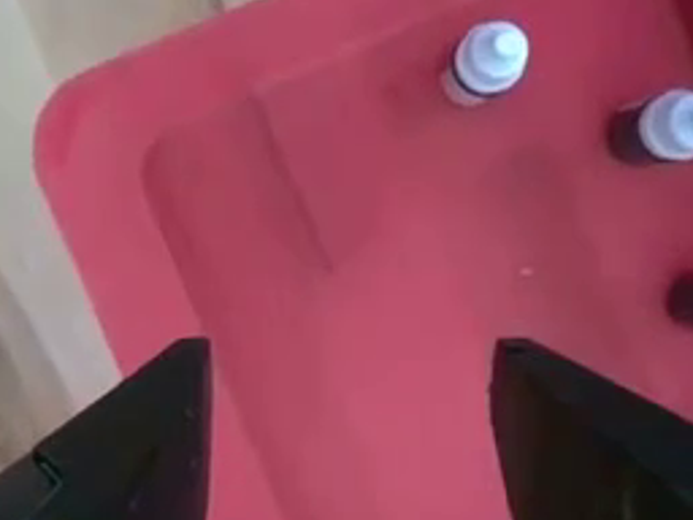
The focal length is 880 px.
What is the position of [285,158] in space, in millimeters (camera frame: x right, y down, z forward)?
(-19, -31, 265)

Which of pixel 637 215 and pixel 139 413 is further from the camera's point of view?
pixel 637 215

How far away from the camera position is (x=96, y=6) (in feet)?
0.852

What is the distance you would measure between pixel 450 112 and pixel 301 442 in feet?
0.359

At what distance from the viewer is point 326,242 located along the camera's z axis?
0.267m

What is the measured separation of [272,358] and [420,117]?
8.5 cm

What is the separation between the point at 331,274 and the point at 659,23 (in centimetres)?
12.3

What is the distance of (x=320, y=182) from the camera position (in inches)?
10.45

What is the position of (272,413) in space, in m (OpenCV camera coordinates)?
(-0.023, 0.046, 0.269)

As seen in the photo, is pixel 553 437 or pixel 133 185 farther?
pixel 133 185

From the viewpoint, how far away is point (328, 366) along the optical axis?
10.59 inches

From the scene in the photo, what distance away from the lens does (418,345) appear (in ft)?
0.885

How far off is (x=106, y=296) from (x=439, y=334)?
102 millimetres

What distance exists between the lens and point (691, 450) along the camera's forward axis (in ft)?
0.263

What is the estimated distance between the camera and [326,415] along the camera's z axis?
0.885ft

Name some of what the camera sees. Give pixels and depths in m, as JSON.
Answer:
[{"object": "pink tray", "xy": [318, 269], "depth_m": 0.267}]

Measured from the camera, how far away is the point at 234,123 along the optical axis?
0.864ft
